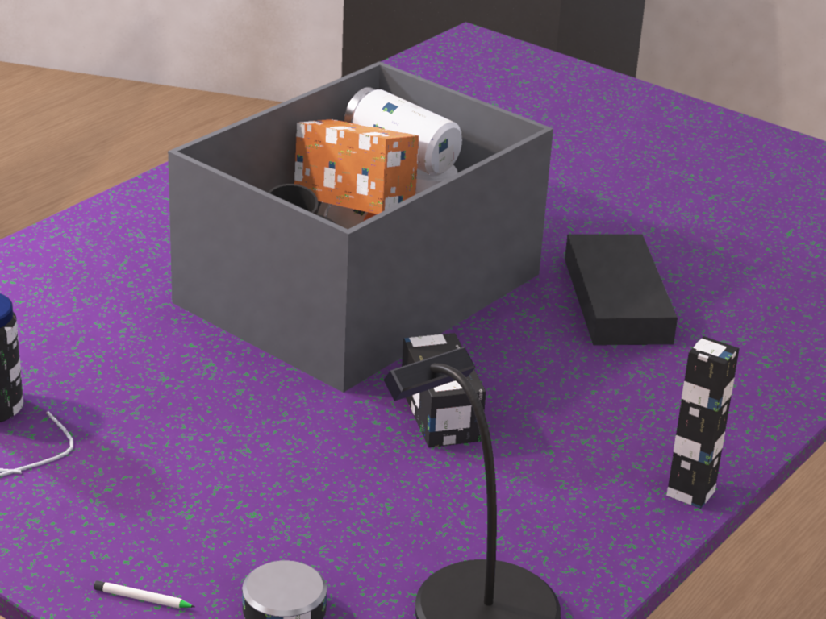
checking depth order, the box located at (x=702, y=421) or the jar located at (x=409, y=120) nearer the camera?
The box.
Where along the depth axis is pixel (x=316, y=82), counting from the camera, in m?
~4.85 m.
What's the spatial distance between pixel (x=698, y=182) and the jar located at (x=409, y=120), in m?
~0.57 m.
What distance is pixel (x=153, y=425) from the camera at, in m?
~2.06 m.
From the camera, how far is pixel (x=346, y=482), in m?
~1.98 m.
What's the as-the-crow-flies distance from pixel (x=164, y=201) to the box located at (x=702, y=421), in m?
~0.95 m.
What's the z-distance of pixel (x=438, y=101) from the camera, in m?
~2.39 m.
